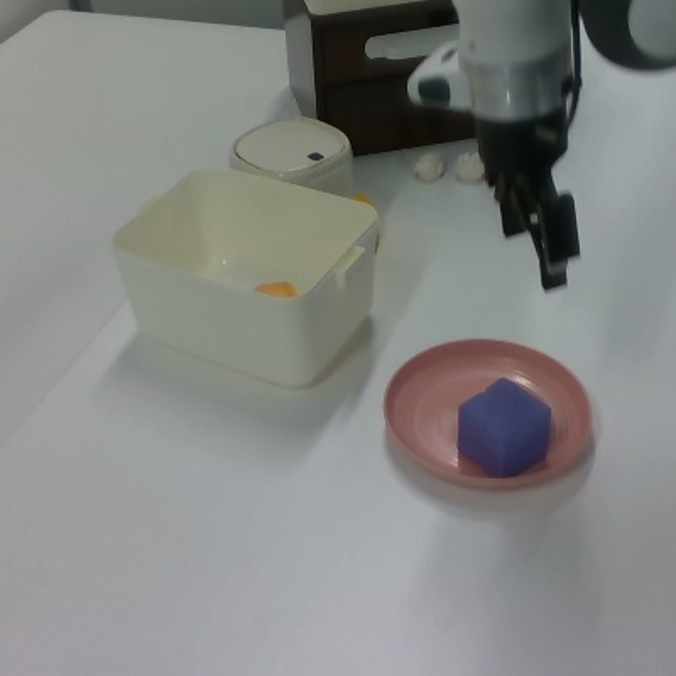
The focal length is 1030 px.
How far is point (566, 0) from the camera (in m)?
0.77
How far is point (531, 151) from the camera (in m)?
0.83
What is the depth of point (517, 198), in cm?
86.8
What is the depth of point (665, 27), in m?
0.67
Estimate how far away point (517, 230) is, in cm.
97.1
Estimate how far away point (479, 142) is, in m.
0.85
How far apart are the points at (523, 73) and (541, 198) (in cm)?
11.5
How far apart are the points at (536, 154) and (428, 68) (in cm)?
11.2
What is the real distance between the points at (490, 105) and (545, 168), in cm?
7.6
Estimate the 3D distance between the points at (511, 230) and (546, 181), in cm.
12.9
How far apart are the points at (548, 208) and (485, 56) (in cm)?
13.4
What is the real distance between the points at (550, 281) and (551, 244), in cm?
5.5
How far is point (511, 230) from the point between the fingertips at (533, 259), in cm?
4.4
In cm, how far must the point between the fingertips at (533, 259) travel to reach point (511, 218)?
4.8
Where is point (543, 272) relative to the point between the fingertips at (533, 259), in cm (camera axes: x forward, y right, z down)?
-5.4, -0.3, 1.2
